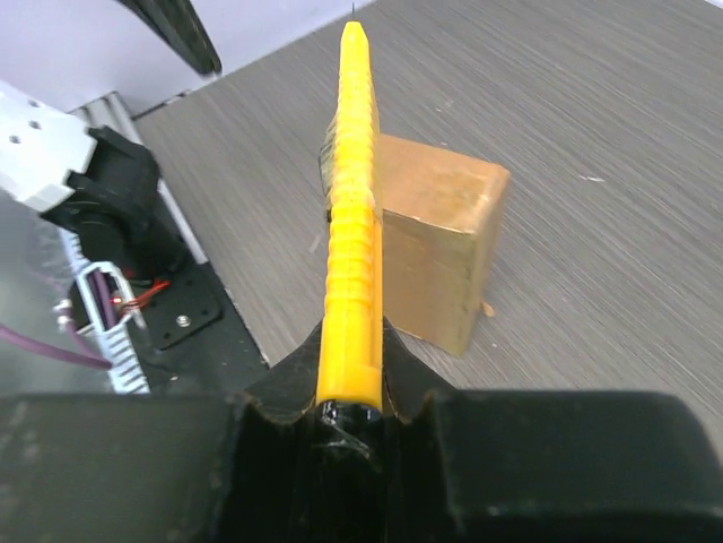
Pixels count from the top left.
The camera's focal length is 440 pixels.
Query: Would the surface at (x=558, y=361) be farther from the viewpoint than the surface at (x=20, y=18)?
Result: Nope
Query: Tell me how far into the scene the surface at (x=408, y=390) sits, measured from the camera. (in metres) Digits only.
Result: 0.081
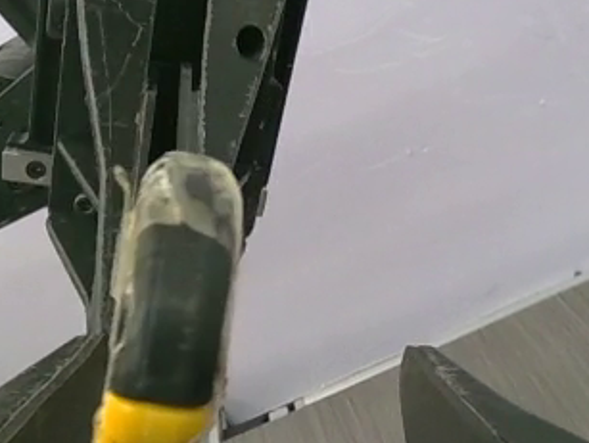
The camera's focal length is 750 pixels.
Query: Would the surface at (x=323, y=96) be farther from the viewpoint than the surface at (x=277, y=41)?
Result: Yep
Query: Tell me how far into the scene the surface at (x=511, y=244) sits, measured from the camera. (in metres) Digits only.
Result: 0.778
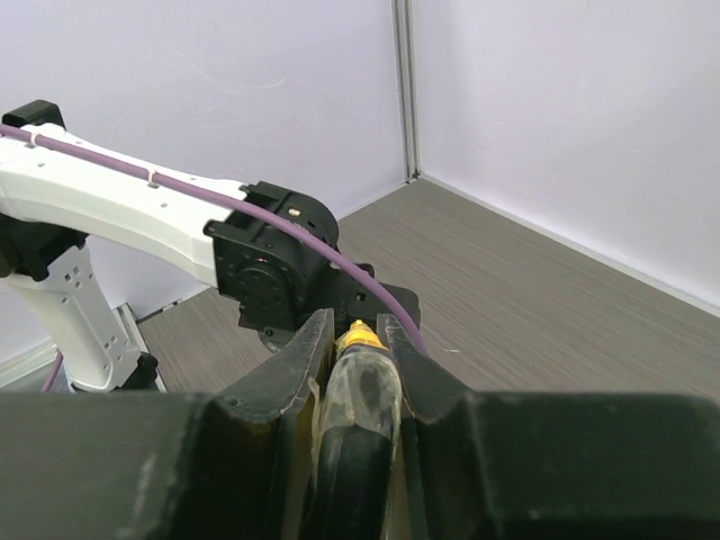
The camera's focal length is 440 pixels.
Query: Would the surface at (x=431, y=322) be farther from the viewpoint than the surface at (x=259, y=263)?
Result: Yep
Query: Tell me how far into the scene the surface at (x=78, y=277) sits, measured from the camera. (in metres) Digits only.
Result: 0.405
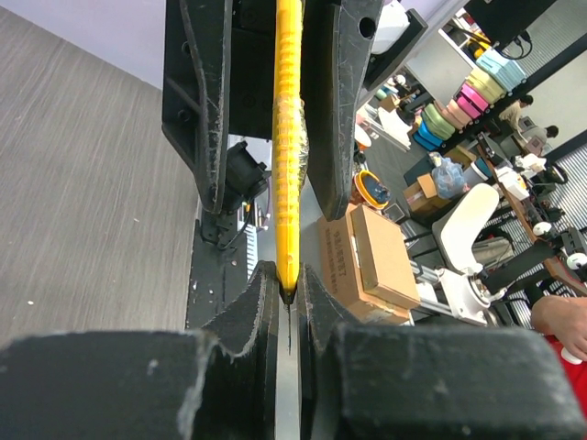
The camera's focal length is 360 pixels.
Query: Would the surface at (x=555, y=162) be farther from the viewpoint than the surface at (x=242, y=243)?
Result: Yep
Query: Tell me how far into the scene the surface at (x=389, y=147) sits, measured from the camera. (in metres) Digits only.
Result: 4.123
